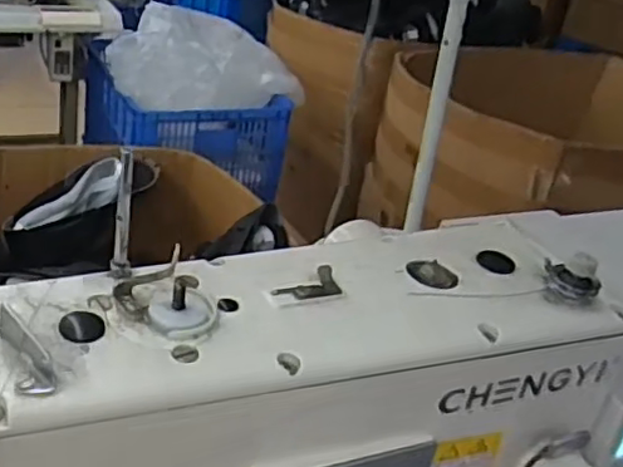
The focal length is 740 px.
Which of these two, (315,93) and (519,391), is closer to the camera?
(519,391)

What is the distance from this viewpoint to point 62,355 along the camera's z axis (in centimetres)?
31.1

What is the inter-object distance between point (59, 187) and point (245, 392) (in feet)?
3.120

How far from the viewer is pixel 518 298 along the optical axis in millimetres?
416

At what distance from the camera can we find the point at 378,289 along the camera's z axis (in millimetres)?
401

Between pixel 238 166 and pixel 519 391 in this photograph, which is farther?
pixel 238 166

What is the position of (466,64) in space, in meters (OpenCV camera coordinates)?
(0.491, -0.550, 2.491)

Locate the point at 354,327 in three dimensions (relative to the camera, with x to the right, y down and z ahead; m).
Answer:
(0.019, 0.044, 0.371)

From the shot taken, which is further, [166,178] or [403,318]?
[166,178]

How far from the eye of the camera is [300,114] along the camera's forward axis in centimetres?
233.3

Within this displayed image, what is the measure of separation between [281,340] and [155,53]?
135.3 cm

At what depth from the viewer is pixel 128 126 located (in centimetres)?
170.7

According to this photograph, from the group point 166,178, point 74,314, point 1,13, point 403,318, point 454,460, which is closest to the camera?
point 74,314

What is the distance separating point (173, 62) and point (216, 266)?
1289mm

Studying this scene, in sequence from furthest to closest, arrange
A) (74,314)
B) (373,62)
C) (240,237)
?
(373,62)
(240,237)
(74,314)

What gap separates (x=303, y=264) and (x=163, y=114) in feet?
4.281

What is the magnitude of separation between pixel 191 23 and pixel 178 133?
0.399 m

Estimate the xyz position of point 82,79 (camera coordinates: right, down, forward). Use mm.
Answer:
(-645, -436, 2009)

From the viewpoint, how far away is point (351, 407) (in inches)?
14.64

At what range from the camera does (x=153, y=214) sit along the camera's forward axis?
1.359 m

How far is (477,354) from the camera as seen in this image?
38.8 cm

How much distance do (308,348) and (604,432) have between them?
0.205m

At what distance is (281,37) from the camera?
2.351 m
